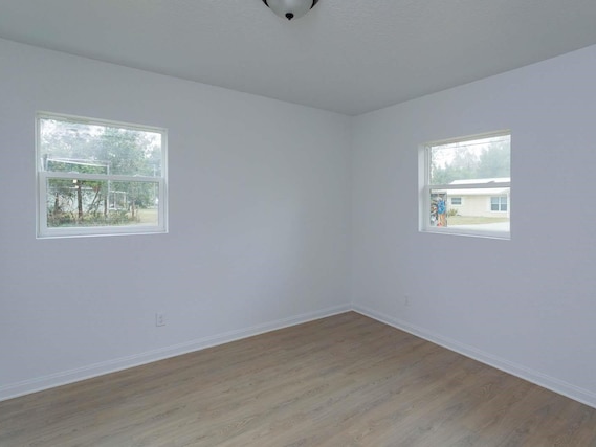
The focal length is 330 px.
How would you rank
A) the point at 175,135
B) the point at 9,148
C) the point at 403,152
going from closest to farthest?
1. the point at 9,148
2. the point at 175,135
3. the point at 403,152

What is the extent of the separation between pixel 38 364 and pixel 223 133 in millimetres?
2477

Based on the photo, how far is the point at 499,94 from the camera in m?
2.81

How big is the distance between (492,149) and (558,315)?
1.50 m

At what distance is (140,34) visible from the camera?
2317 mm

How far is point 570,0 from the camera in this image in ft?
5.83

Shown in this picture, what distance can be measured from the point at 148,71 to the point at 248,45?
1102 millimetres

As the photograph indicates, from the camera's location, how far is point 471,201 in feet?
10.4

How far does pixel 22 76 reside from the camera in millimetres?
2526

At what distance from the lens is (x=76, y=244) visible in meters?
2.75

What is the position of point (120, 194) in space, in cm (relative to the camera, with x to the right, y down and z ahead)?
(-156, -26, 300)

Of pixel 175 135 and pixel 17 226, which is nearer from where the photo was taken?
pixel 17 226

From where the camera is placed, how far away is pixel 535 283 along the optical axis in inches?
103

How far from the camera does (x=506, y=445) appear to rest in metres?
1.95

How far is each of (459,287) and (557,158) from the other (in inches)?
55.2

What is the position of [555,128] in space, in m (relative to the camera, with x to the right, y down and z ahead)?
(1.99, -0.73, 2.46)

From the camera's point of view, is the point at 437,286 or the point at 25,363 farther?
the point at 437,286

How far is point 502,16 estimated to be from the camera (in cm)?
195

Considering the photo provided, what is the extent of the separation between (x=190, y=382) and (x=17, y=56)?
109 inches

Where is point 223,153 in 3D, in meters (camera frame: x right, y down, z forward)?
(-0.75, -0.72, 3.41)

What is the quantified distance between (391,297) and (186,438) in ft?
8.56

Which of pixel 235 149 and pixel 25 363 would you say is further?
pixel 235 149

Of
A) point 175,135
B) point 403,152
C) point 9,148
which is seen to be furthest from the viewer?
point 403,152
